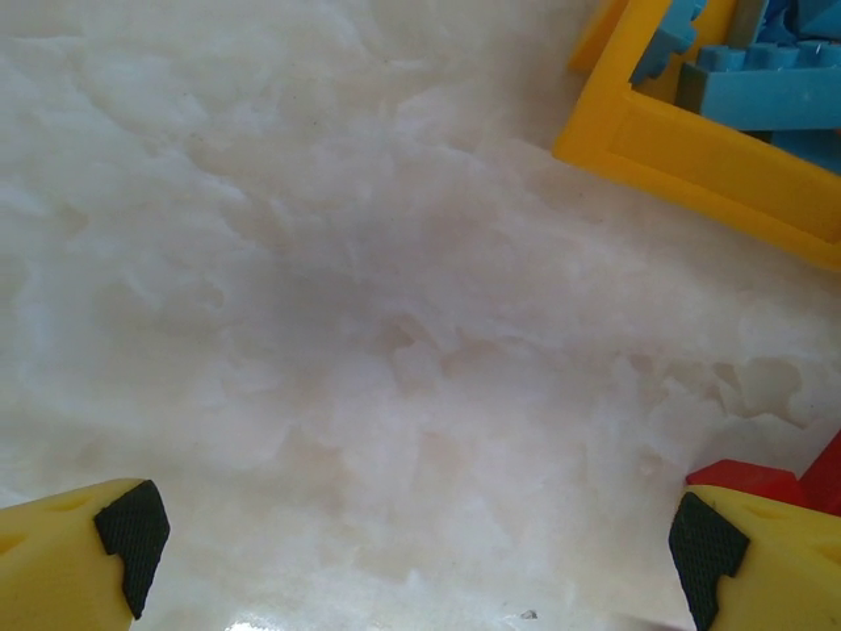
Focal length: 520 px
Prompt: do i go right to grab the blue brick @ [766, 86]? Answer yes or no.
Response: yes

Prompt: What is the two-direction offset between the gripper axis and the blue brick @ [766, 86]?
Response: You'd move 11.7 cm right and 6.7 cm up.

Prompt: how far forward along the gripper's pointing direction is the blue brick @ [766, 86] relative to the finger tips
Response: It's 11.9 cm.

